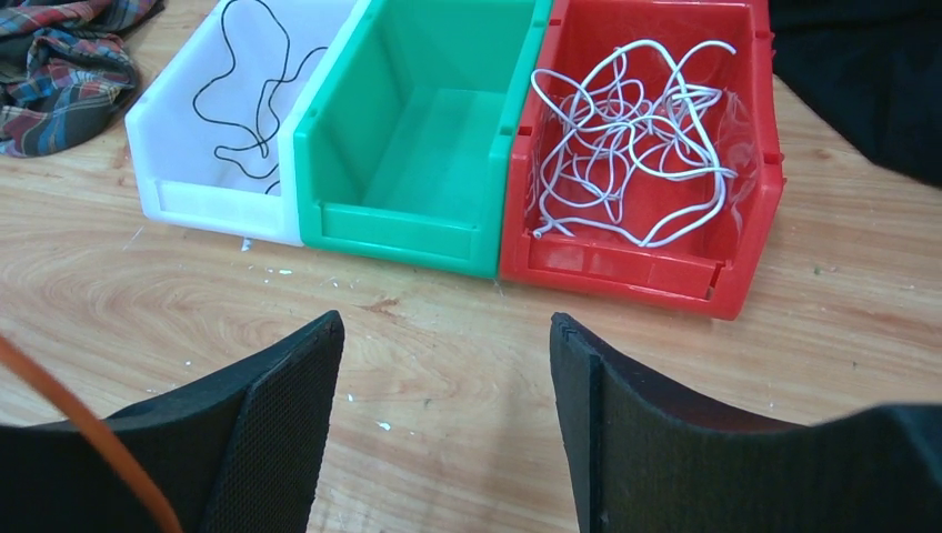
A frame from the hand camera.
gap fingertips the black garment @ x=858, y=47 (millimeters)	366
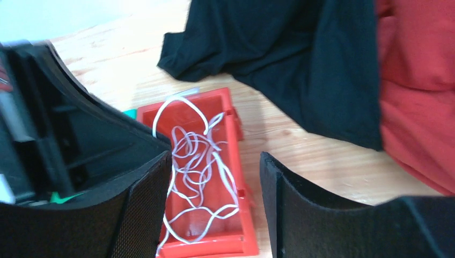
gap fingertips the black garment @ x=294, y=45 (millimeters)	252
